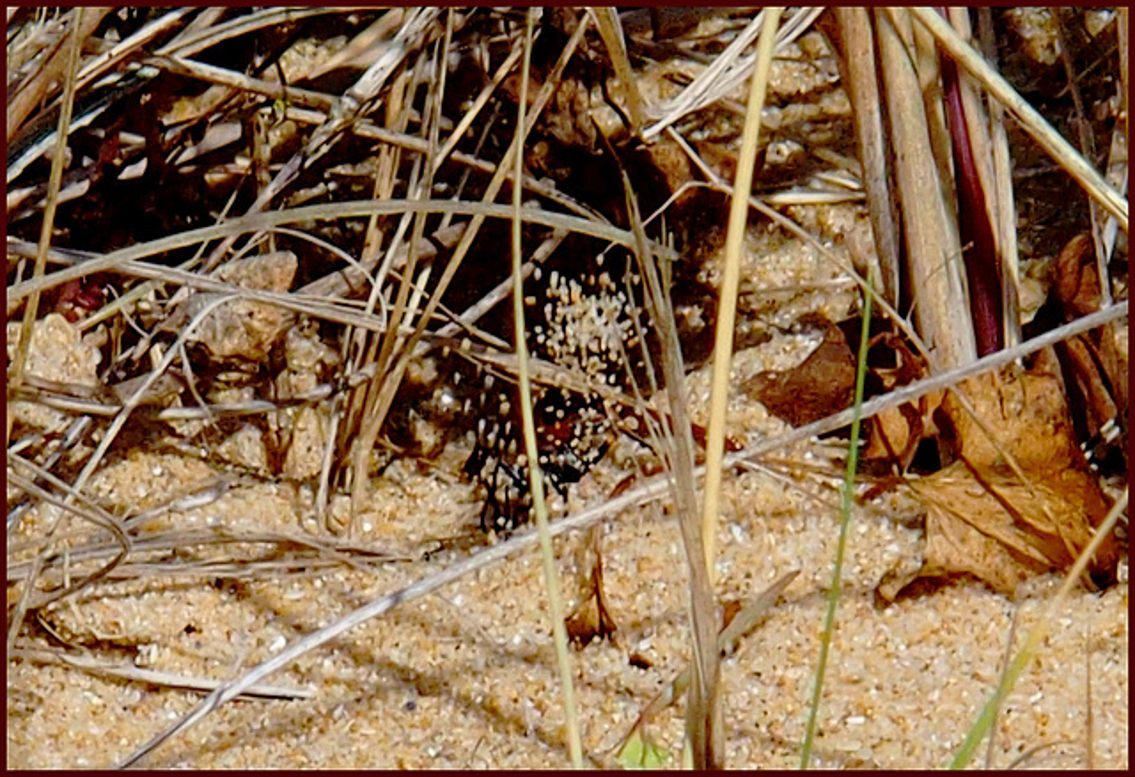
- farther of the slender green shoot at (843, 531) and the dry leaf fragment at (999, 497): the dry leaf fragment
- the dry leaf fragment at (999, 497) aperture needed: 3 cm
